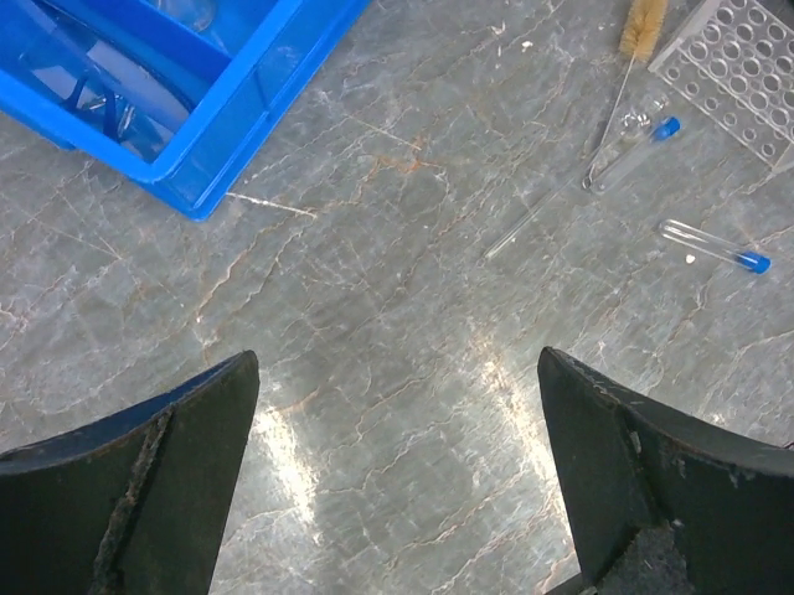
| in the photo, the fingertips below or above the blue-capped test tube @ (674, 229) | below |
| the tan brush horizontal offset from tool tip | 18.5 cm right |
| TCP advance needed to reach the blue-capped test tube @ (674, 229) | 18.8 cm |
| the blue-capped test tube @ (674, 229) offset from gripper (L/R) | 20.3 cm right |
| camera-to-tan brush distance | 36.2 cm |
